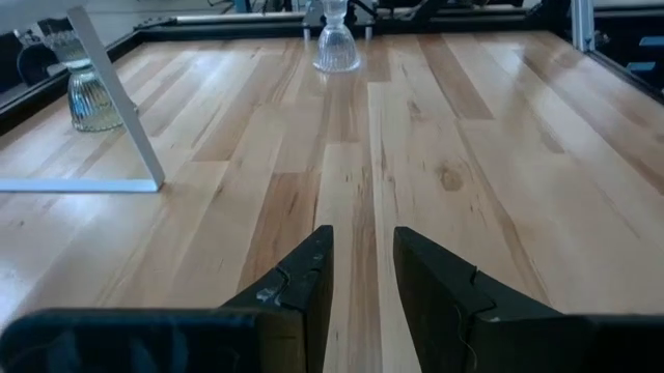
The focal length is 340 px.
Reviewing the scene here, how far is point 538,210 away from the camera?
0.249 m

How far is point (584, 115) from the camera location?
0.352 metres

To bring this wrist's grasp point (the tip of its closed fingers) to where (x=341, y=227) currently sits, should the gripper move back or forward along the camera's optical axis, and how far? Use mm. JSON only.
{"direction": "forward", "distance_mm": 137}

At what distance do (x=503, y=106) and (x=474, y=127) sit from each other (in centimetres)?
6.4

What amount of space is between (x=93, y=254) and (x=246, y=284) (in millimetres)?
119

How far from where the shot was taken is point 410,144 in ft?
1.068

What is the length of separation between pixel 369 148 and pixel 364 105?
92 millimetres

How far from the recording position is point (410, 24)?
584 millimetres

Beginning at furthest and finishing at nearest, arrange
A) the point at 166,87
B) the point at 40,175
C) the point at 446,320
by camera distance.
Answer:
the point at 166,87, the point at 40,175, the point at 446,320

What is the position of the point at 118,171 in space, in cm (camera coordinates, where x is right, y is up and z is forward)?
(-20.3, 1.8, 31.5)

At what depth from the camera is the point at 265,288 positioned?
2.60 inches

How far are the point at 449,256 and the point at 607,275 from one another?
0.190 m

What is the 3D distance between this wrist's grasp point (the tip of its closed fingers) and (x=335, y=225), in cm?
13.9

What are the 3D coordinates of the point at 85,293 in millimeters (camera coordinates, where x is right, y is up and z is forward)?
(-159, -66, 213)

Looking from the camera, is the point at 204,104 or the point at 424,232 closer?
the point at 424,232

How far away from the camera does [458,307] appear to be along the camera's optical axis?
6.3 cm

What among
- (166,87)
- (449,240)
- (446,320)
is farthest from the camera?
(166,87)

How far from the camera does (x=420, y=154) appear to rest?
311 mm

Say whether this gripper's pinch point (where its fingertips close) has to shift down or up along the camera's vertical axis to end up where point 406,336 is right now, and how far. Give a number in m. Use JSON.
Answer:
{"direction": "down", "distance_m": 0.060}

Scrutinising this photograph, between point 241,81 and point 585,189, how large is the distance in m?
0.416

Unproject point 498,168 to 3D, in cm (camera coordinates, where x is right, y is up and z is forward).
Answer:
(14.3, 2.0, 29.0)

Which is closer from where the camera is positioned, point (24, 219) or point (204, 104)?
point (24, 219)

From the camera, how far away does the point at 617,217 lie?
241mm

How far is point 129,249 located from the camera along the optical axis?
24.0 cm

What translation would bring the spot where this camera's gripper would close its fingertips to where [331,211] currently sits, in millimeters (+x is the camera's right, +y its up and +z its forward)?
(-12, 3, 150)

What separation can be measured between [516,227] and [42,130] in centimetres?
50.3

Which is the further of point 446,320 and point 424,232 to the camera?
point 424,232
